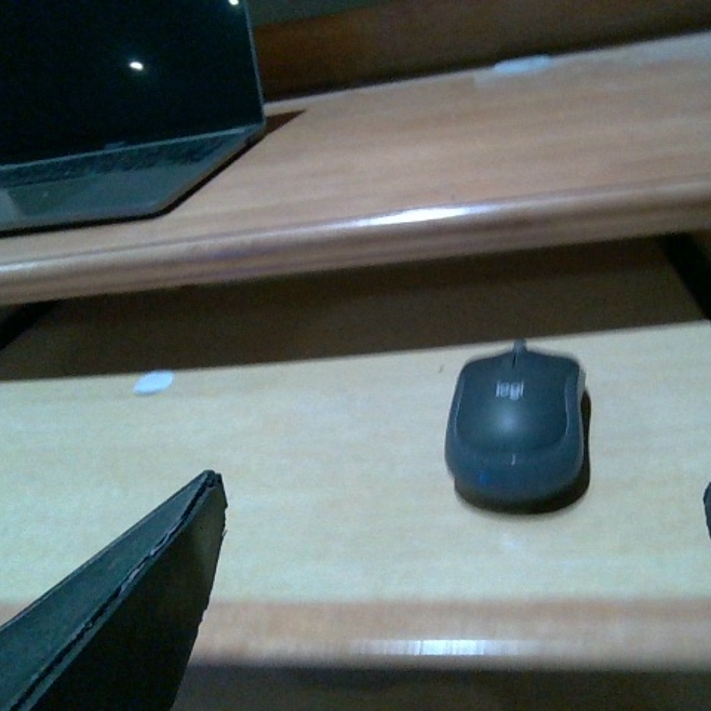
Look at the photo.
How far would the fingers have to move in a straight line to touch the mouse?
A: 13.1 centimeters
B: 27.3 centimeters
A
